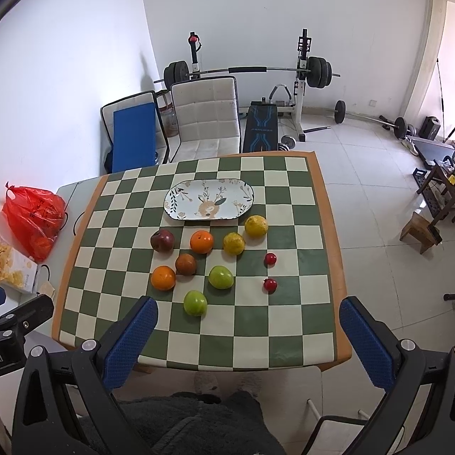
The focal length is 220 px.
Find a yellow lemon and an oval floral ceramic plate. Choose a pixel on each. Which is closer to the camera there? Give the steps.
Yellow lemon: at (256, 225), depth ~ 55.3 cm
Oval floral ceramic plate: at (223, 198), depth ~ 66.4 cm
Depths: 55.3 < 66.4
Closer: yellow lemon
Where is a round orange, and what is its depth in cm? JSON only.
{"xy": [162, 276], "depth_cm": 50.0}
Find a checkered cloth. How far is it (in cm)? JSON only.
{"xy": [248, 329], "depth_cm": 47.4}
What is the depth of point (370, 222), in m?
1.468
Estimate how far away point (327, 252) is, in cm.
56.6
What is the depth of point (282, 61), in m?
1.688
